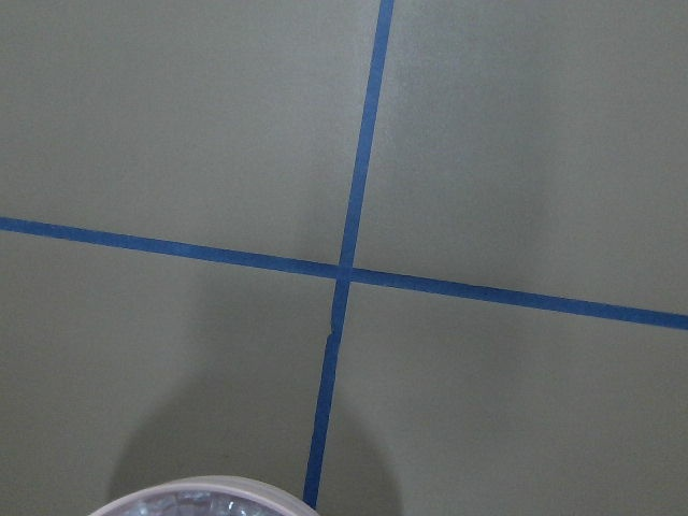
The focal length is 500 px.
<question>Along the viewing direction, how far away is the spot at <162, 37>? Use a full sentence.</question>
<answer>In this image, the depth of the spot at <162, 37> is roughly 384 millimeters.</answer>
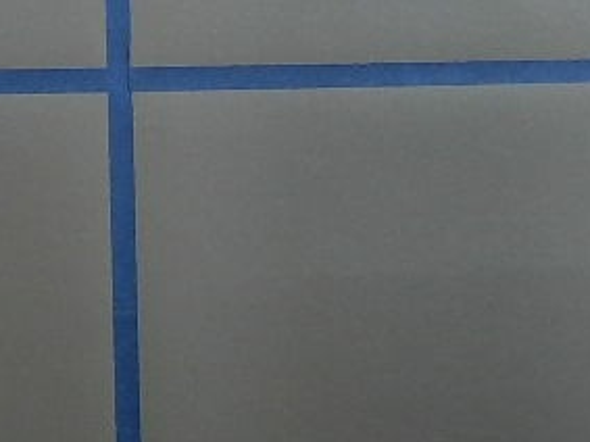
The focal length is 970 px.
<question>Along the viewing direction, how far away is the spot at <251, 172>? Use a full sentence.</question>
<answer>In this image, the depth of the spot at <251, 172> is roughly 388 millimeters.</answer>
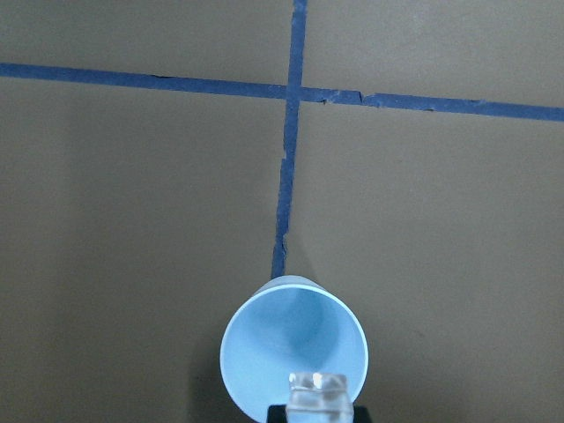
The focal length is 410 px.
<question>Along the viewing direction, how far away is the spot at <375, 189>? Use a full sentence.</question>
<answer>In this image, the depth of the spot at <375, 189> is roughly 291 millimeters.</answer>
